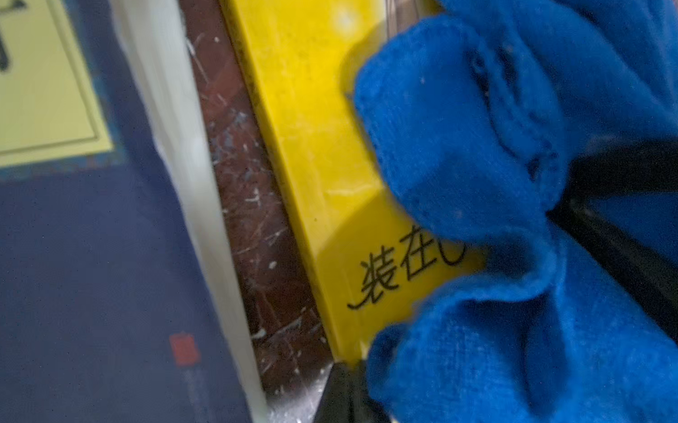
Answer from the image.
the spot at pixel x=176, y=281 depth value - 80 mm
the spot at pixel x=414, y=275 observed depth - 102 mm
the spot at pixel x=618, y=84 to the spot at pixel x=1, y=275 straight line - 157 mm
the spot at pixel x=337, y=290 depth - 94 mm
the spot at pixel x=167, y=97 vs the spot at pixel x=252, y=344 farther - the spot at pixel x=252, y=344
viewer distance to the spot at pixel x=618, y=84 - 82 mm
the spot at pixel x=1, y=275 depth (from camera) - 66 mm
